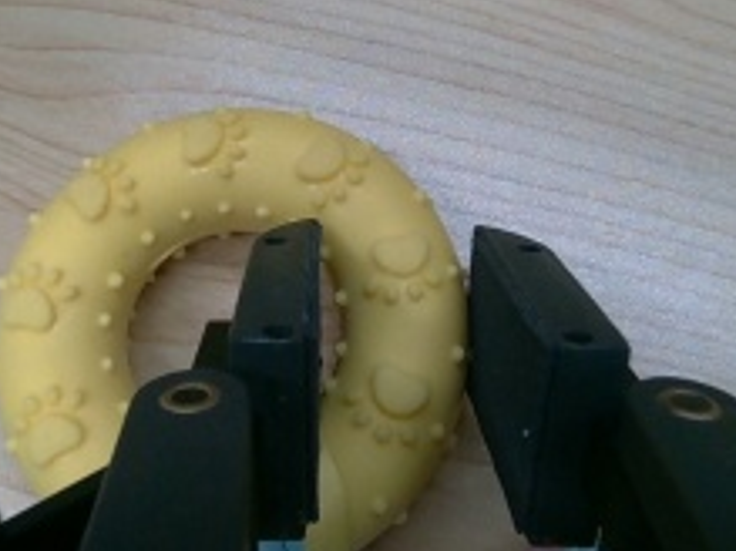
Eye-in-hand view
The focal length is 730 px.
Question: Does the point at <539, 41> appear deeper in the image than the point at <509, 411>?
Answer: Yes

Question: Distance from camera: which is greater, the point at <206, 99> or the point at <78, 230>? Tell me briefly.
Answer: That's the point at <206, 99>.

Question: In this picture, how far from the camera is the point at <250, 85> in cm? Tell me briefly.
Answer: About 13.0 cm.

